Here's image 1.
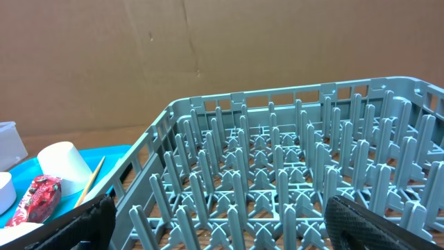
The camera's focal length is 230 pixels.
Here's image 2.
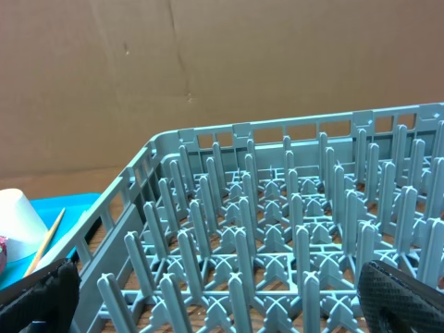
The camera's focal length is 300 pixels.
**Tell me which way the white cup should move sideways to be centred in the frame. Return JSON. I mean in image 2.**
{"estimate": "right"}

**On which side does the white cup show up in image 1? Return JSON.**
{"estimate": "left"}

